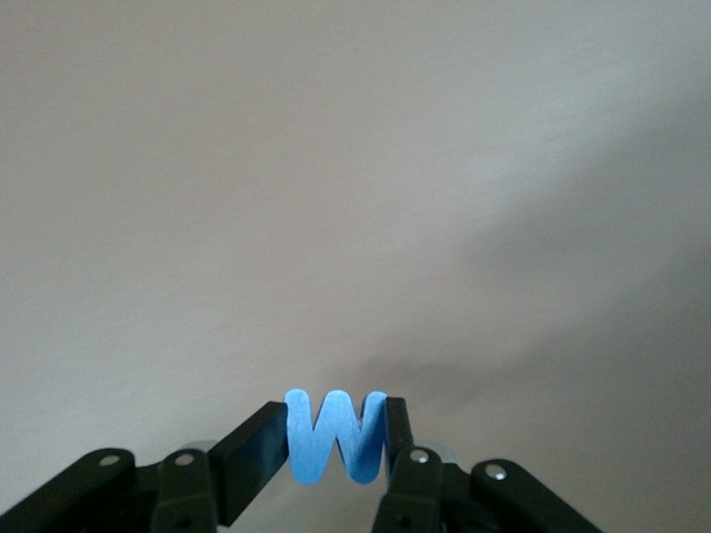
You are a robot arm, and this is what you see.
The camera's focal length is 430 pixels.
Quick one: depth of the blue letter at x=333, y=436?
Estimated at 0.142 m.
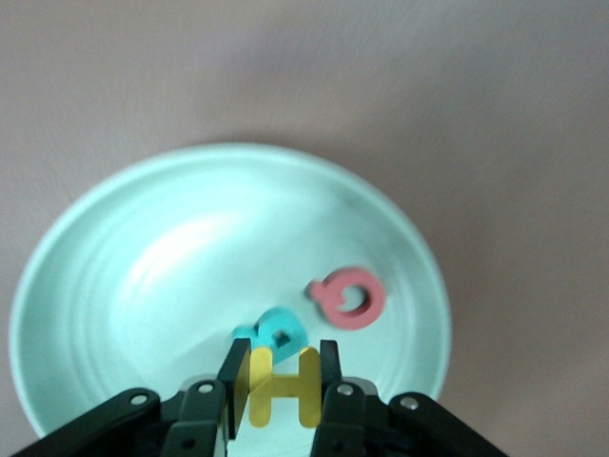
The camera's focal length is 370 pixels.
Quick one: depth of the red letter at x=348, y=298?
Estimated at 0.193 m.
